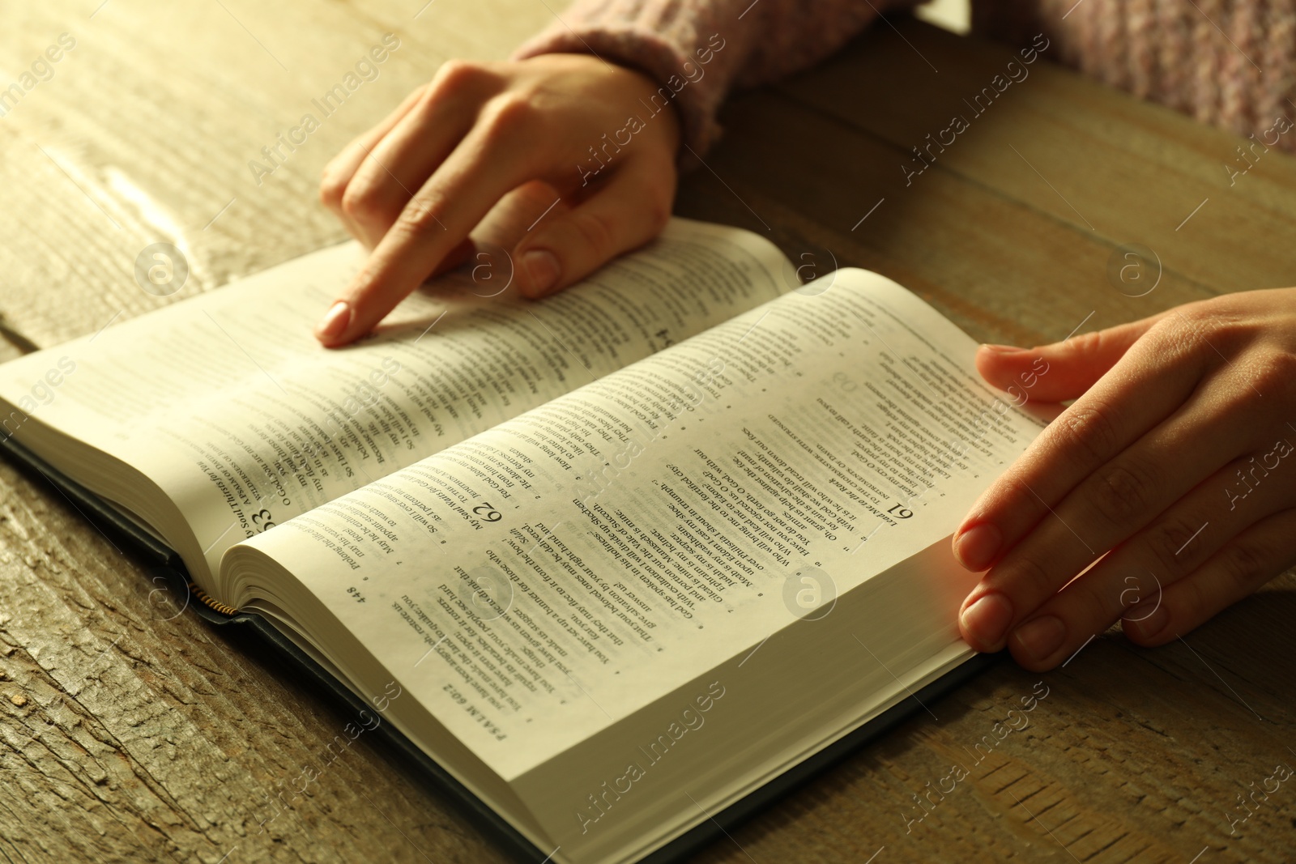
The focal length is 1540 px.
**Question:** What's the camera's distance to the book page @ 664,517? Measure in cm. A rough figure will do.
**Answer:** 41 cm

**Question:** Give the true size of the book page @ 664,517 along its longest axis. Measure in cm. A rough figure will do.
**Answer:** 20 cm

